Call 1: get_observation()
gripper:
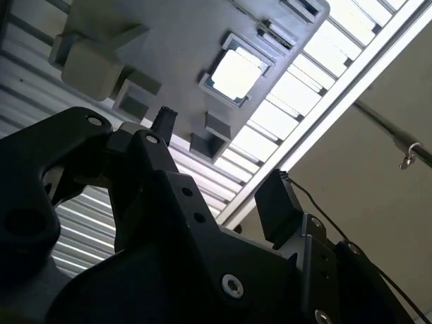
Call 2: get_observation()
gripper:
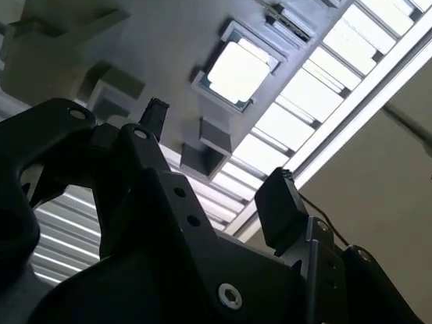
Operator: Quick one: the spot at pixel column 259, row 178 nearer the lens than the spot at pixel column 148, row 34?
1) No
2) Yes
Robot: 1
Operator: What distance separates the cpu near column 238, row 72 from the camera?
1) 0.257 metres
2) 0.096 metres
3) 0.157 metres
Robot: 1
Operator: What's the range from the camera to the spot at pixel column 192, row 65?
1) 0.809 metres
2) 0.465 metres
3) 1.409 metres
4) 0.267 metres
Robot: 4
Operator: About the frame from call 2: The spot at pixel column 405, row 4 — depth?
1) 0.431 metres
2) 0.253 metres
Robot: 2
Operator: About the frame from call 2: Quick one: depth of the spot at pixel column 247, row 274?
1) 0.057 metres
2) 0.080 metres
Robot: 2
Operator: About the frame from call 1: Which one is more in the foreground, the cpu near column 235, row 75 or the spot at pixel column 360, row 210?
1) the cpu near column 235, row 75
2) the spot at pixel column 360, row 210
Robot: 1
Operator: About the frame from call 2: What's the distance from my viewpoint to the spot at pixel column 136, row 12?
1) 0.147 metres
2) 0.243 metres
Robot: 2
